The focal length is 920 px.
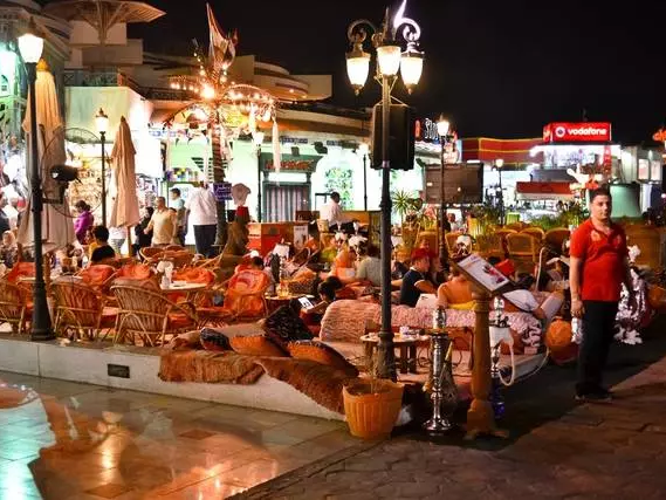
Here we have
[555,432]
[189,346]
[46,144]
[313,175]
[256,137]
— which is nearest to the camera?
[555,432]

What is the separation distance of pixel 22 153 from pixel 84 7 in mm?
6691

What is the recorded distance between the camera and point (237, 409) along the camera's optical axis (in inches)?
306

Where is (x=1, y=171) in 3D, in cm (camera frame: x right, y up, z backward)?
(-718, 170, -1980)

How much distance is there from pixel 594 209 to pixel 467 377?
185 cm

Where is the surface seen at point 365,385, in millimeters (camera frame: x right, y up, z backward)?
(246, -1021, -6923)

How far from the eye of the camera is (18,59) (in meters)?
20.1

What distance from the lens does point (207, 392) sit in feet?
26.3

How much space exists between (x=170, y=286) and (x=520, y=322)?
13.5ft

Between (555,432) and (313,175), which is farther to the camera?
(313,175)

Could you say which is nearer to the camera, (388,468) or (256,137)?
(388,468)

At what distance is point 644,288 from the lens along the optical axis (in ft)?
39.3

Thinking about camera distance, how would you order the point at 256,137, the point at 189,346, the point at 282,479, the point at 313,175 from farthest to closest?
the point at 313,175 > the point at 256,137 > the point at 189,346 > the point at 282,479

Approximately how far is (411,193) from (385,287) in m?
29.1

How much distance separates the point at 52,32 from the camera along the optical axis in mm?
22758

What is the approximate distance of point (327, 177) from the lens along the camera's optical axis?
120 feet

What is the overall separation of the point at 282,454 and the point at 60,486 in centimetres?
152

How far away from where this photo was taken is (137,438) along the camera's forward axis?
6.81m

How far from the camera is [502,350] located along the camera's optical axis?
30.8ft

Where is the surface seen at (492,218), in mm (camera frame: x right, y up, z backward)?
(3713, 737, -21520)

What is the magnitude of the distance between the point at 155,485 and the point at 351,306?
4.49m

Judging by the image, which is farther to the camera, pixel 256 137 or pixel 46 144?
pixel 256 137

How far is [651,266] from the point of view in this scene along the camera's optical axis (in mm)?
17984
